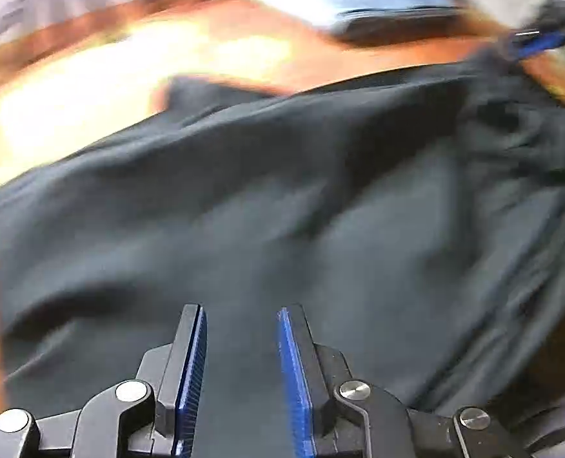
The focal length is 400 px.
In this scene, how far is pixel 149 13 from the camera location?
1.602ft

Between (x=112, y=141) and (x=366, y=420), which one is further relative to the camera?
(x=112, y=141)

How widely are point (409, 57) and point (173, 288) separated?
0.375 metres

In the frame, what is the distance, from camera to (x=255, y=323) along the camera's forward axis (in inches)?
7.22

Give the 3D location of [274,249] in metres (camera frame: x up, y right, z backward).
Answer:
(-0.011, -0.004, -0.209)

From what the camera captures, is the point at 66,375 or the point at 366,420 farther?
the point at 66,375

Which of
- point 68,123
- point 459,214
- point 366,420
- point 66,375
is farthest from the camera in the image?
point 68,123

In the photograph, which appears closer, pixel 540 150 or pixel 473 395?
pixel 473 395

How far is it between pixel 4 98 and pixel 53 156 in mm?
163

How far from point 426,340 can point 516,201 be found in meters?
0.125

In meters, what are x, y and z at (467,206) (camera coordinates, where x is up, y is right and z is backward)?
(0.013, 0.119, -0.235)

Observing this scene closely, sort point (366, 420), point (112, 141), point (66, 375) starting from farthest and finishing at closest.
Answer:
point (112, 141)
point (66, 375)
point (366, 420)

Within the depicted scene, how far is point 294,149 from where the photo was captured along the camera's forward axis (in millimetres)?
247

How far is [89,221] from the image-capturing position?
0.209m

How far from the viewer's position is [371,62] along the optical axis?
0.394 m

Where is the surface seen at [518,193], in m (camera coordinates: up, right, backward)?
(0.022, 0.162, -0.237)

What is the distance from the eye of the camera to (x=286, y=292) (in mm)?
194

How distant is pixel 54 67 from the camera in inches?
15.19

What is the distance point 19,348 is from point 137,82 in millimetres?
284

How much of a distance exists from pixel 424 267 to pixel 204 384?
13.1 cm

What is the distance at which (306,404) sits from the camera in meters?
0.076

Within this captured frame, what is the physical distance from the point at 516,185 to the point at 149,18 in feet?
1.620

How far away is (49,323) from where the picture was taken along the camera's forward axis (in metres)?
0.173
